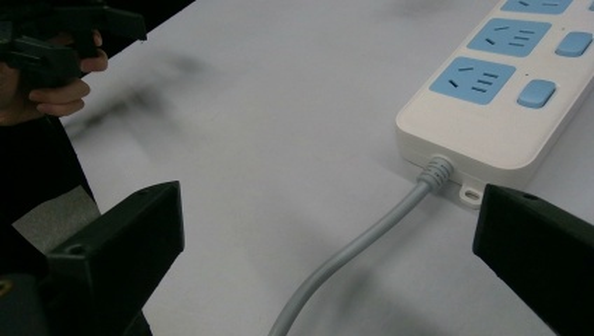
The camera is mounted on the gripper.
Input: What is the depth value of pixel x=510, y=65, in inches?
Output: 6.7 in.
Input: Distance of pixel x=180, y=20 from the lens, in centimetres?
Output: 50.2 cm.
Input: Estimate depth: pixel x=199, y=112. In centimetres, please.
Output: 30.6 cm.
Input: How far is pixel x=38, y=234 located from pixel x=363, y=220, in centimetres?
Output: 175.0 cm.
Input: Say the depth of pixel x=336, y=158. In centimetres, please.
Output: 21.0 cm.
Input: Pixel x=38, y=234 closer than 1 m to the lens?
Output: No.
